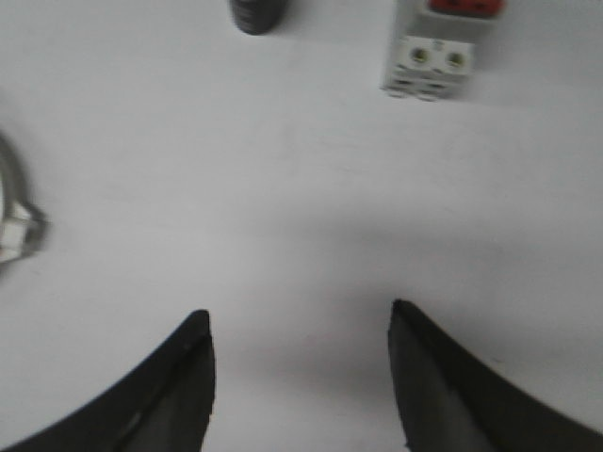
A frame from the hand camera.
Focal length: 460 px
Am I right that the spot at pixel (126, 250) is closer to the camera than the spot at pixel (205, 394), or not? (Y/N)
N.
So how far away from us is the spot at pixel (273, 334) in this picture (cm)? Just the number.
26.3
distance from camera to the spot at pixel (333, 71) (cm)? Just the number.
26.9
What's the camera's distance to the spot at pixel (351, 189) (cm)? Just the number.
26.8
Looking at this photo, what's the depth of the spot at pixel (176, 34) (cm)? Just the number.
26.8
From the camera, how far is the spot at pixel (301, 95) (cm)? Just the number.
26.9
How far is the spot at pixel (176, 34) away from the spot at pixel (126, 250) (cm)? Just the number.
12.7
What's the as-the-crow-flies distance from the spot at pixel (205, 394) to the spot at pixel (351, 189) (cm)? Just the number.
18.2
